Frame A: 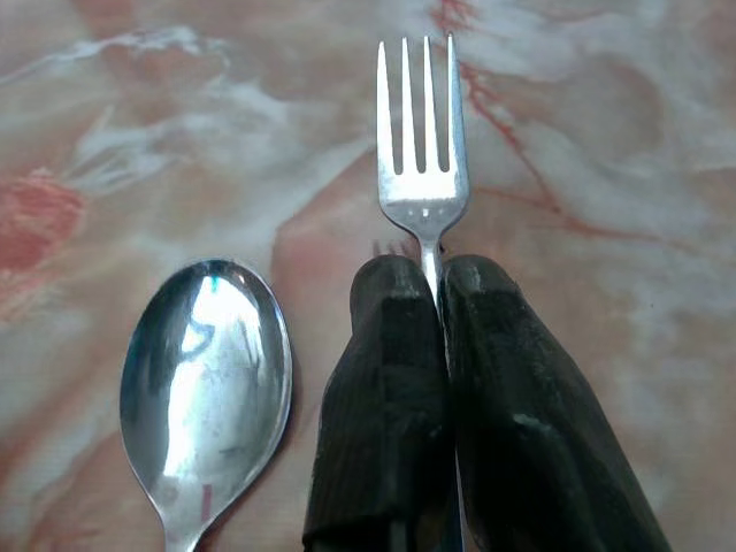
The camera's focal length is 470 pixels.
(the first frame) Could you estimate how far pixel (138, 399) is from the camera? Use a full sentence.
The camera is separated from pixel (138, 399) by 10.7 cm.
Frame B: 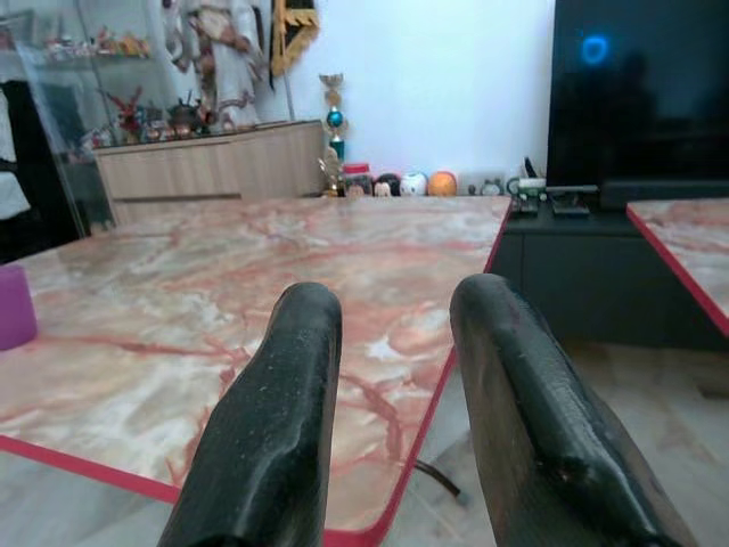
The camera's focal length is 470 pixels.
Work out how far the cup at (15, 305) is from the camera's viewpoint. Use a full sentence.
The distance between the lens and the cup at (15, 305) is 50.7 cm.
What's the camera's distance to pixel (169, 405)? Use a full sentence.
In camera coordinates, pixel (169, 405) has a depth of 38.4 cm.
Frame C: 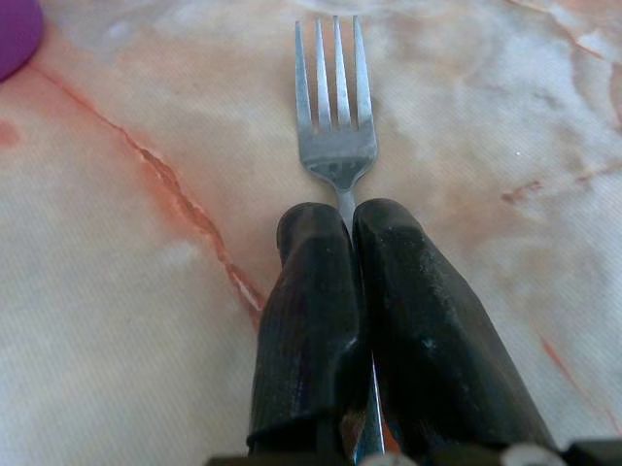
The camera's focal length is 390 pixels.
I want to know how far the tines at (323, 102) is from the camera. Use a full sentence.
Looking through the camera, the tines at (323, 102) is about 12.4 cm away.
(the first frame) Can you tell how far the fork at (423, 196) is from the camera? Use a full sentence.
The fork at (423, 196) sits 13.2 cm from the camera.
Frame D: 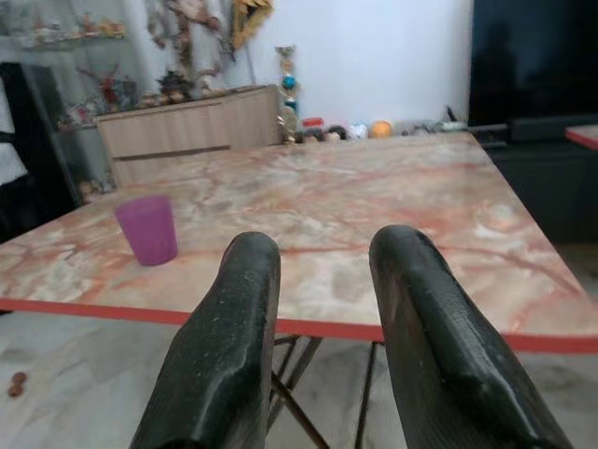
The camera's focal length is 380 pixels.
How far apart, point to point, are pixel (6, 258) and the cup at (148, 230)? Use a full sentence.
The straight-line distance between pixel (6, 258) and the cup at (148, 230) is 32.0 cm.
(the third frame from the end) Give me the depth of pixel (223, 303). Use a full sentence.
In camera coordinates, pixel (223, 303) has a depth of 57.4 cm.
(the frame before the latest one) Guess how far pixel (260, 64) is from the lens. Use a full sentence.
The z-distance from the camera to pixel (260, 64) is 13.4 cm.
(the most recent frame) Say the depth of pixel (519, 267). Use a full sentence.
The depth of pixel (519, 267) is 39.1 cm.
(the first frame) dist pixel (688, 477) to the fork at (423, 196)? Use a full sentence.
In the real scene, pixel (688, 477) and the fork at (423, 196) are separated by 9.5 cm, point to point.
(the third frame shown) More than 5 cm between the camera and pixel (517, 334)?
yes
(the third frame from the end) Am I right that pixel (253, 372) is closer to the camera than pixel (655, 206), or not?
yes
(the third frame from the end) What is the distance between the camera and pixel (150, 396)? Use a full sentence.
Seen from the camera, pixel (150, 396) lies at a depth of 40.0 cm.
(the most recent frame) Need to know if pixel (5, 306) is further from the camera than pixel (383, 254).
yes
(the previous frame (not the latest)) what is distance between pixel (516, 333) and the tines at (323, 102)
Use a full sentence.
Measured in 3D, the distance from pixel (516, 333) to the tines at (323, 102) is 8.5 cm.
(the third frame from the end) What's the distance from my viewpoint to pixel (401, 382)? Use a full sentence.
The z-distance from the camera to pixel (401, 382) is 38.4 cm.
